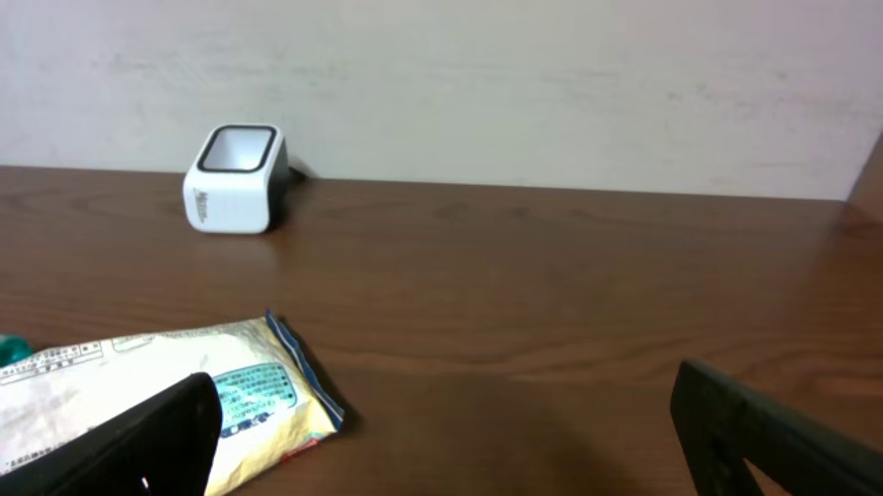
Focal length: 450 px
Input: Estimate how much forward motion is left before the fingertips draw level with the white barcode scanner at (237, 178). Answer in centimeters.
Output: 36.0
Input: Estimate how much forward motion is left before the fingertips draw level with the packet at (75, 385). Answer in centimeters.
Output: 12.1
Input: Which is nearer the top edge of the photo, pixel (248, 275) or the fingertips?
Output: Pixel (248, 275)
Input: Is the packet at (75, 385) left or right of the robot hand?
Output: left
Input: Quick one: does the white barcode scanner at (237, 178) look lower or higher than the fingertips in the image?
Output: Higher
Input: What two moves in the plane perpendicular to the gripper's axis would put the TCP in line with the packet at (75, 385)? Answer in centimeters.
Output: left by 20.5; down by 10.4
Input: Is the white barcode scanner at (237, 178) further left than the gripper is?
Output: Yes
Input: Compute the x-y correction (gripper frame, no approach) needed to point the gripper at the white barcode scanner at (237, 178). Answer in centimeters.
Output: left by 20.2; down by 5.2
